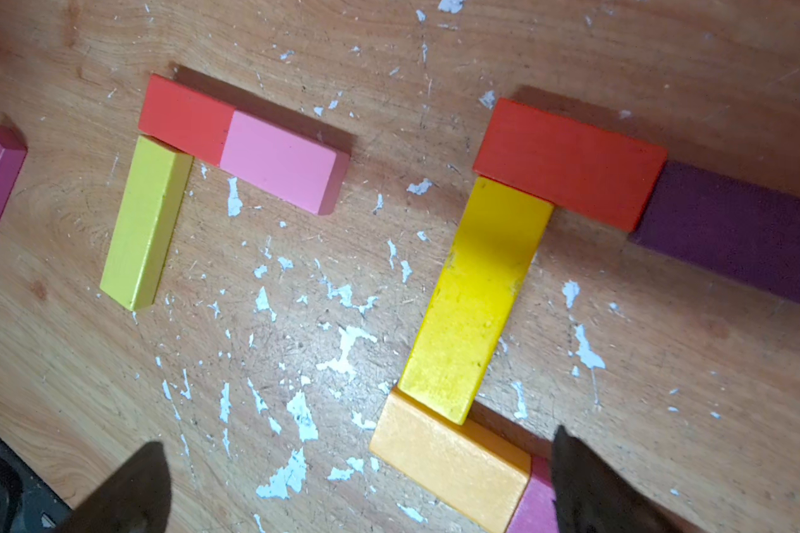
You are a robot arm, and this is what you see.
How far should the hand move laterally to line up with the red block at <582, 167>? A rough figure will do.
8 centimetres to the right
Along the line the hand is pointing, how far ahead of the fingertips does the red block at <582, 167> lie? A rough figure will do.
8 centimetres
How do I reposition the tool tip sideways and up or down so it's aimed at the pink block at <270, 157>? A rough figure will do.
4 centimetres to the left, 2 centimetres up
Still short of the brighter yellow bar at <502, 225> after the jaws advance 11 centimetres straight ahead?
nope
L/R offset to the brighter yellow bar at <502, 225> from the tips? A rough figure will do.
5 centimetres to the right
wrist view, fingers at the red block at <582, 167>, up or down?
up
What depth does the camera see the pink block at <270, 157> at? A rough figure will do.
20 centimetres
